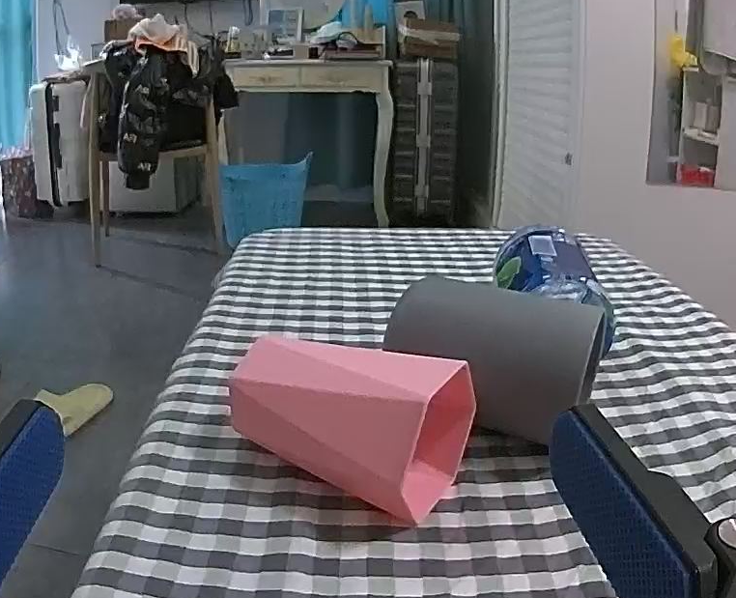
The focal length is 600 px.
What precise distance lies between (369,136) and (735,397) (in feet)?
8.245

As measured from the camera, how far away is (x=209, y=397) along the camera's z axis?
1.026 ft

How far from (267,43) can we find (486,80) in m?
0.979

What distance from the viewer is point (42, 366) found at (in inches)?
50.18

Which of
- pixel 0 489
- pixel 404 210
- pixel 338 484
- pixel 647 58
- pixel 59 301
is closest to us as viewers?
pixel 0 489

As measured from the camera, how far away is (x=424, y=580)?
8.04 inches

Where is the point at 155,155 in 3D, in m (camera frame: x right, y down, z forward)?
(-0.652, -0.439, 1.715)

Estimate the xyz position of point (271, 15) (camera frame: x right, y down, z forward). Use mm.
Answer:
(-426, -1300, 2496)

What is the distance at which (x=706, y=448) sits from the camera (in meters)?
0.269

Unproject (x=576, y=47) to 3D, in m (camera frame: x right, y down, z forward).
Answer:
(0.507, -0.577, 1.259)

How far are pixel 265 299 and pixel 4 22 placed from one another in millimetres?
3299

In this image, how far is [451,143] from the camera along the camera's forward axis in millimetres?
2395

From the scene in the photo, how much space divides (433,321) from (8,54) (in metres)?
3.438

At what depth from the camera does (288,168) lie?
2.140 m

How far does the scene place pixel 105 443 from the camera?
103.9 cm

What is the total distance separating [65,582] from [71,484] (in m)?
0.234

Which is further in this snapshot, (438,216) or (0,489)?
(438,216)

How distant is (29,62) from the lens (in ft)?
8.930

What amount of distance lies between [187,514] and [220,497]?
0.056 feet

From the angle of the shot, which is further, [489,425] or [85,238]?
[85,238]

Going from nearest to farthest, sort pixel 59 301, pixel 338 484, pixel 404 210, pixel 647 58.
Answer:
pixel 338 484, pixel 647 58, pixel 59 301, pixel 404 210

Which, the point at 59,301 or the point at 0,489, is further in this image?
the point at 59,301

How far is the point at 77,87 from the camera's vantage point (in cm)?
229.9
